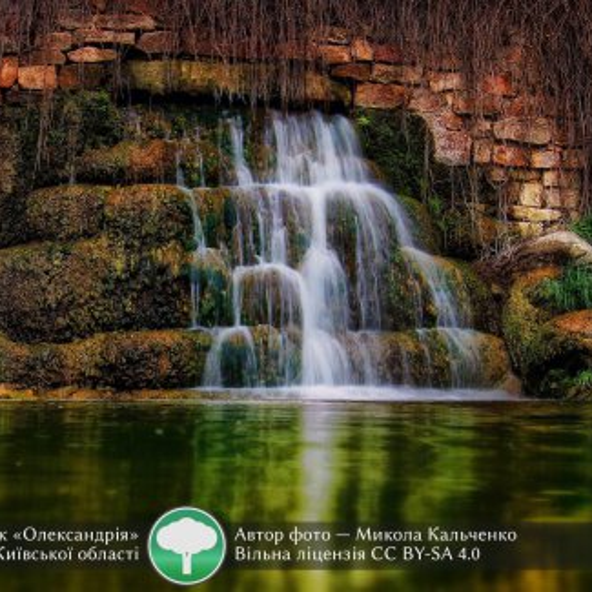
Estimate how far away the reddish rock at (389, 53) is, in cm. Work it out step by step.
Opposite edges: (372, 54), (402, 57)
Real size ≈ 35.0 cm
Apparent size = √((402 − 372)² + (57 − 54)²) = 30 px
Focal length ≈ 1120 px
Distance from the camera = focal length × real size ÷ apparent size = 1120 × 35.0 ÷ 30 = 1306.7 cm
